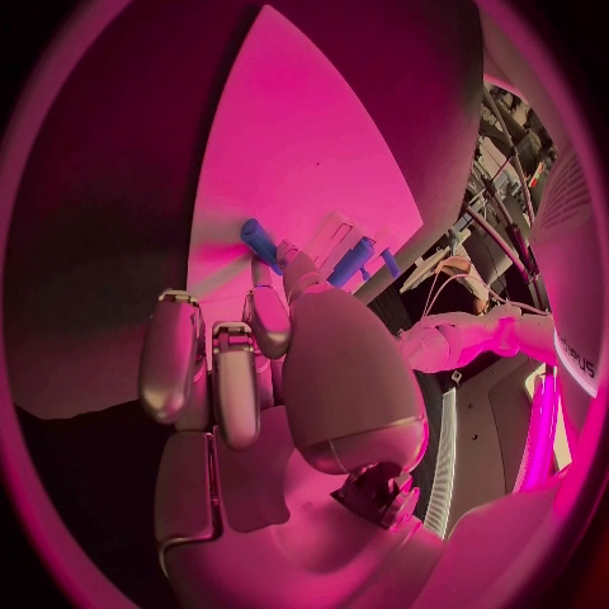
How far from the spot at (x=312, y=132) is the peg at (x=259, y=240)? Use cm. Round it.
6 centimeters

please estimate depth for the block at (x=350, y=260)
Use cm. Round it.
Looks like 18 centimeters.

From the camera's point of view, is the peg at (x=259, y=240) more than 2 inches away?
Yes

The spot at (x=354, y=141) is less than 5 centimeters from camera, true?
No

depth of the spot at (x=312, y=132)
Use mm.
The spot at (x=312, y=132) sits about 77 millimeters away.

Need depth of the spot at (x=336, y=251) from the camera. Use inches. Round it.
It's roughly 7 inches from the lens.

